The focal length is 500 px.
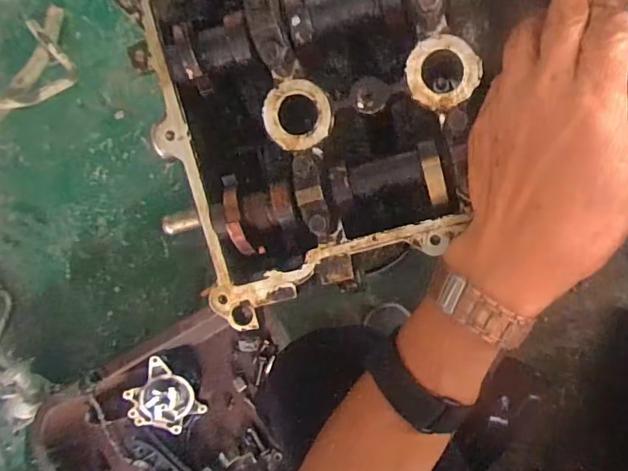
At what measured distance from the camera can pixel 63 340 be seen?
34.19 inches

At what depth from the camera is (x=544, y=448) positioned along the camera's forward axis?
68.1cm

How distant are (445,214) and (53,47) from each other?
2.844ft

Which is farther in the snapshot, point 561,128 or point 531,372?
point 531,372

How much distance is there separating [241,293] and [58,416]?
618 mm

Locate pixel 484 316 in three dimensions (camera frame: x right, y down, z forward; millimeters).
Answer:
(81, 39, 229)

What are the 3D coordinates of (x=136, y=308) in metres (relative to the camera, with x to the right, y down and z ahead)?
(-0.296, 0.126, 0.895)

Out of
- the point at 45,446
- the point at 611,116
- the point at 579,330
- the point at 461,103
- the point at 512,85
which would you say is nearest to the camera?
the point at 611,116

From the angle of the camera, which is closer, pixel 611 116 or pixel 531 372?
pixel 611 116

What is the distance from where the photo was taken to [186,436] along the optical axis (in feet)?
2.619

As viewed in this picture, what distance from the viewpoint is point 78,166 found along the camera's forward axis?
3.069ft

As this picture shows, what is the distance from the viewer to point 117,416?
31.20 inches

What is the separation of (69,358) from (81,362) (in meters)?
0.018

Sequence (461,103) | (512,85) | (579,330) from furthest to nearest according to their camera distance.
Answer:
(579,330), (461,103), (512,85)

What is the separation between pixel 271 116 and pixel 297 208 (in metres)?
0.061

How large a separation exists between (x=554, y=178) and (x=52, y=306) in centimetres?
88.3

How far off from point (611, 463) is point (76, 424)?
2.543ft

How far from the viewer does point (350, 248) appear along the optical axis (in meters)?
0.302

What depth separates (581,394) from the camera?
2.252 feet

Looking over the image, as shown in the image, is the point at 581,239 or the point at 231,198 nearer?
the point at 581,239

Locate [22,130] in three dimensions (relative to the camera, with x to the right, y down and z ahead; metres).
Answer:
(-0.491, -0.178, 0.934)

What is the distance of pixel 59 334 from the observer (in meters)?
0.871

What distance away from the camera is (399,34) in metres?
0.283
